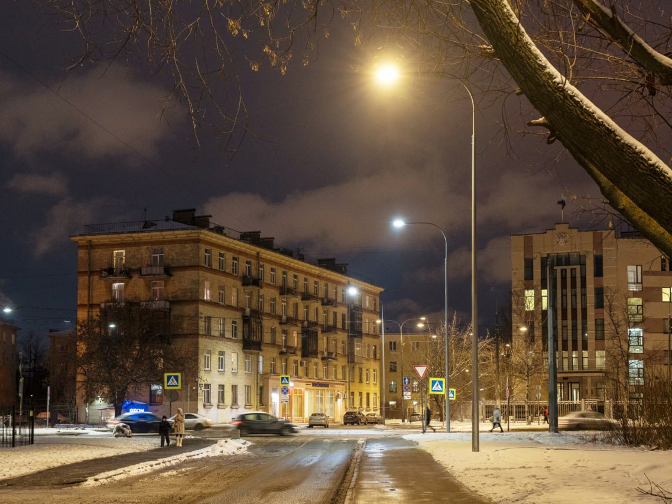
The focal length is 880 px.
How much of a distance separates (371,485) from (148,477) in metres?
6.06

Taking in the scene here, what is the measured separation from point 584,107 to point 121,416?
4999 cm

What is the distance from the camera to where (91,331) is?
66006 mm

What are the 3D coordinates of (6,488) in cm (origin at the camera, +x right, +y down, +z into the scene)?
(-683, 490, 1841)

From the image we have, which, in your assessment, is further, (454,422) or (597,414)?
(454,422)

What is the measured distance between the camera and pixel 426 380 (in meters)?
71.2

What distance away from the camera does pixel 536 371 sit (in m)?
71.4

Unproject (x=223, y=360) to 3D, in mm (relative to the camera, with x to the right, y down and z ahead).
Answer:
(-9788, 9381, 76704)

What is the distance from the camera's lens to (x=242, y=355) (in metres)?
80.0

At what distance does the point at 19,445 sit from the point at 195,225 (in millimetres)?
45585

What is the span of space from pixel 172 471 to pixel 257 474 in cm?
249

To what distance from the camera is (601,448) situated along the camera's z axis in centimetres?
2628

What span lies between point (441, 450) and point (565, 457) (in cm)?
632

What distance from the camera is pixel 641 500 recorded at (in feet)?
42.6

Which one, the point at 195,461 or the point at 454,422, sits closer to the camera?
the point at 195,461

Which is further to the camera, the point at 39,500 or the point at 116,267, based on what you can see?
the point at 116,267

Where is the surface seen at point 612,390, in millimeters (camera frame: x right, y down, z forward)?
(11386, 5718, 36191)

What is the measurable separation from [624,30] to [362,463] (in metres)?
18.4

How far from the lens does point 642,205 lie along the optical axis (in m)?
6.99

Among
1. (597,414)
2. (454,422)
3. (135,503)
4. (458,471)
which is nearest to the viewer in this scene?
(135,503)

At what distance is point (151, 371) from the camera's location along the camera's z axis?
6557 cm

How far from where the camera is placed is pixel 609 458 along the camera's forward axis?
66.8 feet

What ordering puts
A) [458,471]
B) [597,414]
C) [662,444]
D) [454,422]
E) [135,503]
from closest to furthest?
1. [135,503]
2. [458,471]
3. [662,444]
4. [597,414]
5. [454,422]
